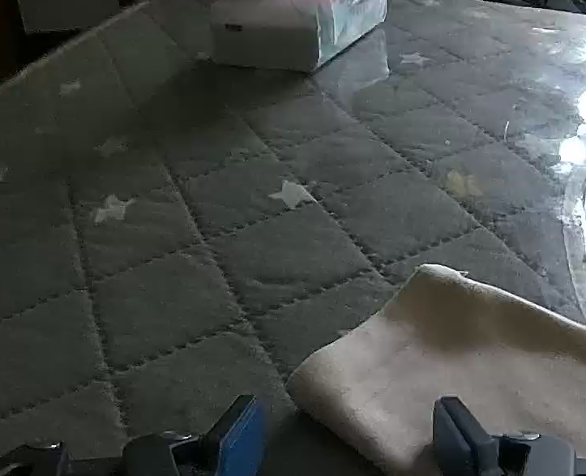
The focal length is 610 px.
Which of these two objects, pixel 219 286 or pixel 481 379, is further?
pixel 219 286

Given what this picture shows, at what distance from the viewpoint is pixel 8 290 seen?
0.805ft

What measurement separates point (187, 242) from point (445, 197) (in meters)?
0.118

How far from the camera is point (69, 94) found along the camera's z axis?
16.53 inches

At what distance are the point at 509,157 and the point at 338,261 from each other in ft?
0.392

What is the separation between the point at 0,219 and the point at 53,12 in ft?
8.340

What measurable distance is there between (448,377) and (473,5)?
0.441 m

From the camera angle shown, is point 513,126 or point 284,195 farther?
point 513,126

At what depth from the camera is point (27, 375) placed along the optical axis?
0.205 meters

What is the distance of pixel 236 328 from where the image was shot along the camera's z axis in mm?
216

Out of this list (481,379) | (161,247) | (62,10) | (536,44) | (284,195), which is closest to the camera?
(481,379)

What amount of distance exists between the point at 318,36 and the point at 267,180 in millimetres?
137

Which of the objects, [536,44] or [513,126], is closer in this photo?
[513,126]

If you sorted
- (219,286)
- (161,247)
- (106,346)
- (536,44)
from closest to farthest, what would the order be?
(106,346) < (219,286) < (161,247) < (536,44)

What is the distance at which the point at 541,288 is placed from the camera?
0.218m

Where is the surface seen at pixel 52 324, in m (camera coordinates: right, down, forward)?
(-0.097, 0.033, 0.226)

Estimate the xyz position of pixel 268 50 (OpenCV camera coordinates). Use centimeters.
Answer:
(-1.8, -12.8, 40.0)

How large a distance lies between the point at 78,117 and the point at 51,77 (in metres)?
0.109

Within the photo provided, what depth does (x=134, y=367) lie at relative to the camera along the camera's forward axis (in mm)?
204

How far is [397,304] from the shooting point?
0.202 metres

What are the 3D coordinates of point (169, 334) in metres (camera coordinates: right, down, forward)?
(-0.045, 0.035, 0.216)

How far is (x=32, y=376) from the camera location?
8.06 inches

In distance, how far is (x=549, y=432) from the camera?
160 mm
